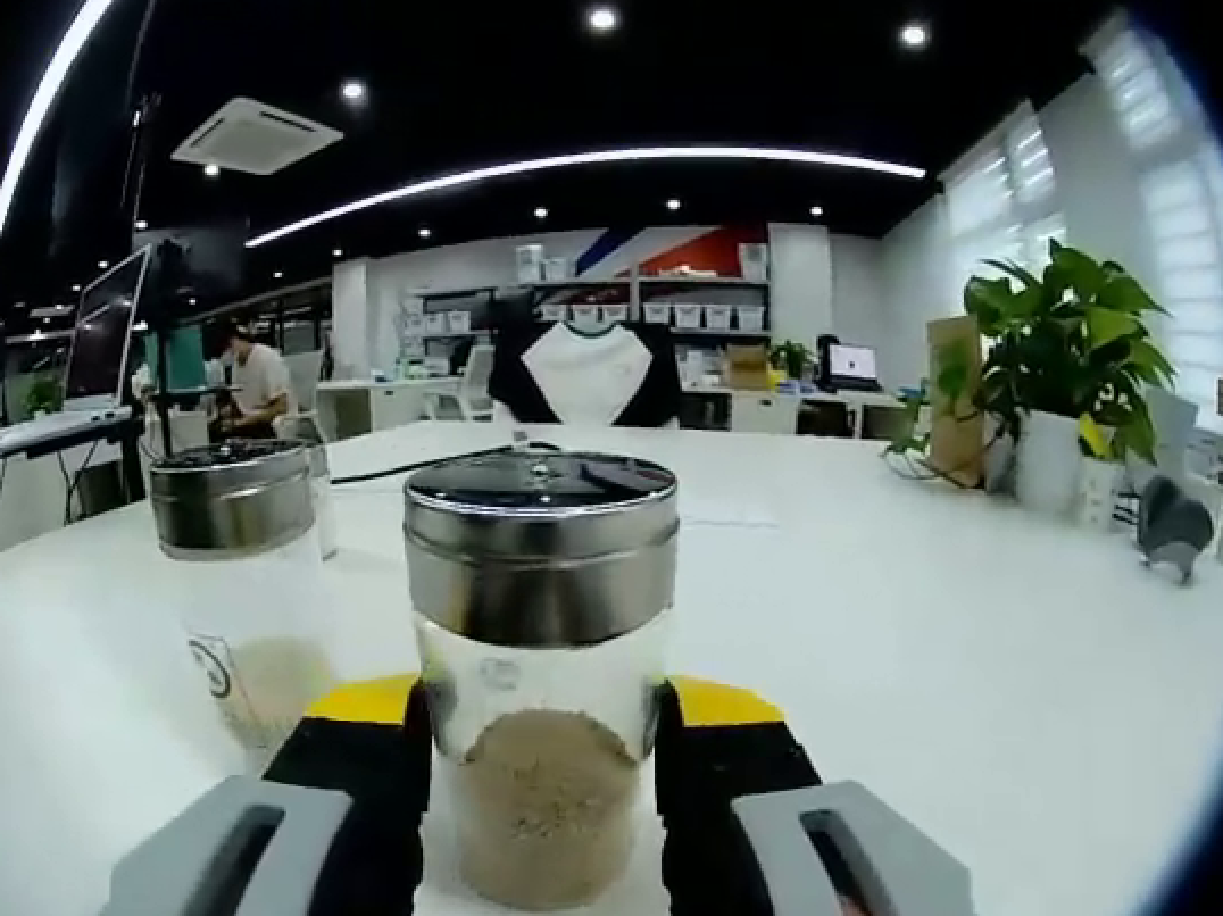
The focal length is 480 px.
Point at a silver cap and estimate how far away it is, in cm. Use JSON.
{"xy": [539, 546], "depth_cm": 7.0}
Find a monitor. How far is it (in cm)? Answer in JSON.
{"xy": [853, 362], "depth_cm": 260.0}
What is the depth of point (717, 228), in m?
4.65
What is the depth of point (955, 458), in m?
0.50
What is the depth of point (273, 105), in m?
1.83
